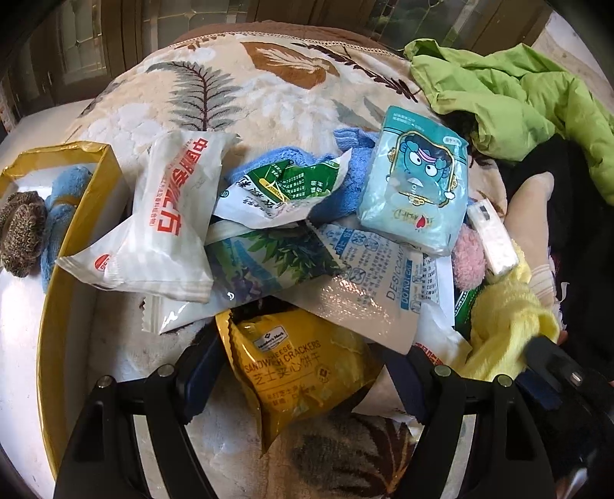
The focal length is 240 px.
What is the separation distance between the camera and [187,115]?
0.509 feet

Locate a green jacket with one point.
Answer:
(518, 99)

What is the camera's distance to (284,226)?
0.350 feet

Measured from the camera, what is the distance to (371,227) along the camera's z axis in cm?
10.9

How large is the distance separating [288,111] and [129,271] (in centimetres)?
18.4

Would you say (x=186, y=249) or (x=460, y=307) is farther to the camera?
(x=460, y=307)

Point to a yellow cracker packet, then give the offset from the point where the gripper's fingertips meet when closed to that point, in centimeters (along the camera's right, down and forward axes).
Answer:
(303, 368), offset (0.0, 0.7, -4.7)

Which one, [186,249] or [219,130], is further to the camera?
[219,130]

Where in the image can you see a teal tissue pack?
(415, 180)

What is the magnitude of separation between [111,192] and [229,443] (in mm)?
148

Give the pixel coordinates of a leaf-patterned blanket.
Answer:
(269, 96)

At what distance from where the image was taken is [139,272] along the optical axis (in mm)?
66

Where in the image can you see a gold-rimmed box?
(72,237)

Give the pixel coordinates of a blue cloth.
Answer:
[355, 178]

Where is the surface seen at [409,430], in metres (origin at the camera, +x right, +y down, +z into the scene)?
(0.069, 0.113, 0.115)

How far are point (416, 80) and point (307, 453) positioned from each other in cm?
49.0

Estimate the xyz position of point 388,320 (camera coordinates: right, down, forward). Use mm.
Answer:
(32, 23, 85)

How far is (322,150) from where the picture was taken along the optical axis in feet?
0.543

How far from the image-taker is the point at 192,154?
0.110m

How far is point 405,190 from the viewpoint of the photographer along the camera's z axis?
0.106 m

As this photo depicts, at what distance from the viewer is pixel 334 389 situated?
0.278ft

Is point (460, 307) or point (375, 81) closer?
point (460, 307)

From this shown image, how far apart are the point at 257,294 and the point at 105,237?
75 millimetres
